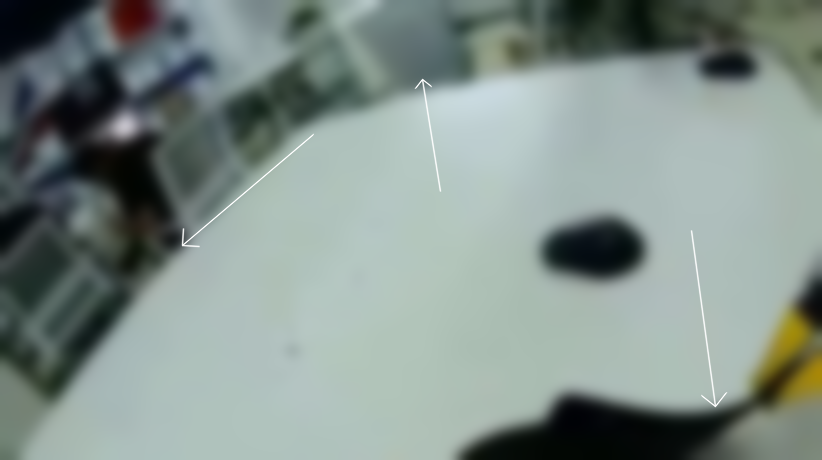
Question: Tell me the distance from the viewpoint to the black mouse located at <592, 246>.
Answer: Looks like 0.422 m.

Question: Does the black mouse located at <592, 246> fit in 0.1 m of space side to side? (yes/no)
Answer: Yes

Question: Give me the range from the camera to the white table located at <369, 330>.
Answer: That's 0.504 m.

